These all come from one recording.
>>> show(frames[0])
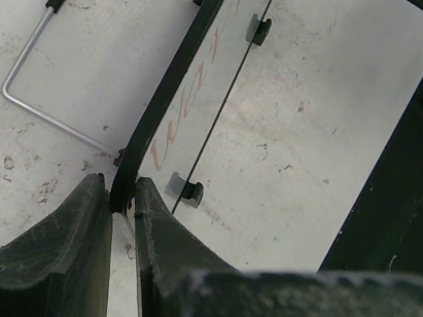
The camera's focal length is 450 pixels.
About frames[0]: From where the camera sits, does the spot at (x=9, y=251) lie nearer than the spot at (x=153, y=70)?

Yes.

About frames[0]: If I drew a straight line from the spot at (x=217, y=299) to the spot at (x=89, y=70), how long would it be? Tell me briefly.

Around 318 mm, point to point.

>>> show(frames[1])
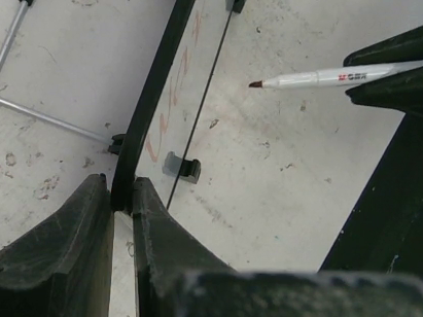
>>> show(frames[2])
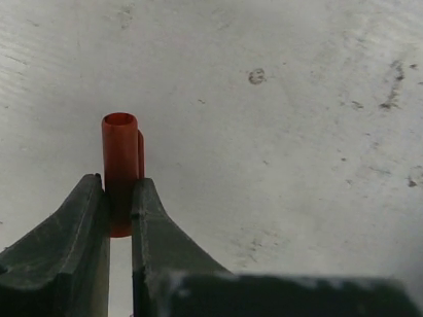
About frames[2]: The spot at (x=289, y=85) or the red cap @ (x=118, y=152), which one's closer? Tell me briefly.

The red cap @ (x=118, y=152).

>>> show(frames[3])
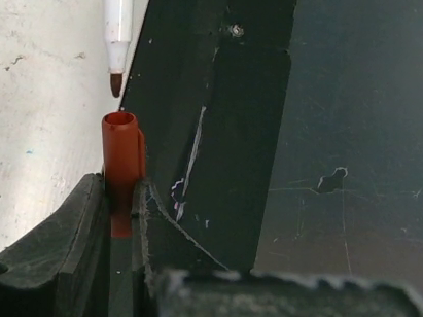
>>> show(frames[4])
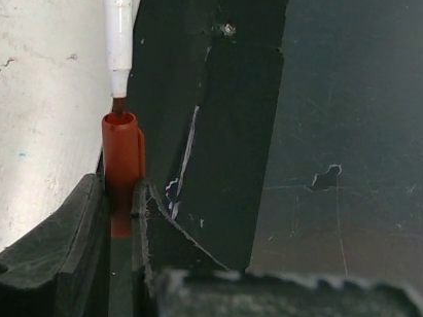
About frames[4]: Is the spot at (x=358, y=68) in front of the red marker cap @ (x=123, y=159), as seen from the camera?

No.

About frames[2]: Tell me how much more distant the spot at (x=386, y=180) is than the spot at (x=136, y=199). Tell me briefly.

103 mm behind.

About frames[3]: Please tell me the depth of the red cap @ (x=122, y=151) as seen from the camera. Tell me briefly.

132 mm from the camera.

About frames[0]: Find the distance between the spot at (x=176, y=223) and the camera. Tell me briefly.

Its depth is about 101 mm.

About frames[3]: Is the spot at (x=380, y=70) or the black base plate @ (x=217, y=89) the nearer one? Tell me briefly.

The black base plate @ (x=217, y=89) is closest.

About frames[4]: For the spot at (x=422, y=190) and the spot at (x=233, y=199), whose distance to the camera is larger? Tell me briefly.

I'd go with the spot at (x=422, y=190).

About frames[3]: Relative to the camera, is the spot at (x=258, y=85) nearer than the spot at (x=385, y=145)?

Yes.

